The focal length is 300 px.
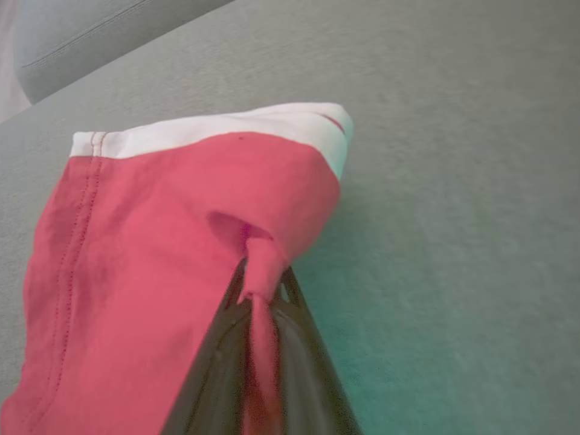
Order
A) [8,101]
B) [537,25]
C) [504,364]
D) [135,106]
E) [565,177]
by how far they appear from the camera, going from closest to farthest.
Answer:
[504,364] → [565,177] → [537,25] → [135,106] → [8,101]

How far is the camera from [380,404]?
0.129 m

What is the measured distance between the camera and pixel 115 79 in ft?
0.917

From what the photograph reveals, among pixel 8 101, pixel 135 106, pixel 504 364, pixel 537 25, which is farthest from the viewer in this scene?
pixel 8 101

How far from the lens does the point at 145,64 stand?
0.278 metres

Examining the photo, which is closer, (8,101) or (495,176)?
(495,176)

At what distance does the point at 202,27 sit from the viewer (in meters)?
0.281

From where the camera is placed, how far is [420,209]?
158 millimetres

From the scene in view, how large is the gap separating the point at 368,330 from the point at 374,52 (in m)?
0.175

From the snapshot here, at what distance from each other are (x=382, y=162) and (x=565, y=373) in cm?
12.3

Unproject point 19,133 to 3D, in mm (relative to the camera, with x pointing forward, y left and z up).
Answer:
(287, 284, 90)

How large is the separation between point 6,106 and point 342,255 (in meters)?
1.560

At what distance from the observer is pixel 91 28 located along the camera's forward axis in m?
0.421

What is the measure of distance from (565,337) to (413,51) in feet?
0.576

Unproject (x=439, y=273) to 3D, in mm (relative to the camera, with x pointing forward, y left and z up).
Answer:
(145, -70, -26)

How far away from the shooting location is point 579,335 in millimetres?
125

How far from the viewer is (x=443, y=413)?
4.87 inches

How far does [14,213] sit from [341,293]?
27.4 centimetres

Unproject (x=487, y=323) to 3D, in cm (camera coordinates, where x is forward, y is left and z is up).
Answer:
(13.3, -8.6, -4.6)

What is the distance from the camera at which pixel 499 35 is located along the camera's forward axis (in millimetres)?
194

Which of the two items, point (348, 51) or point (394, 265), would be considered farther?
point (348, 51)

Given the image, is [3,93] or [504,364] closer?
[504,364]

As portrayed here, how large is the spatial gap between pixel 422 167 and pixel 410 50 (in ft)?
0.285
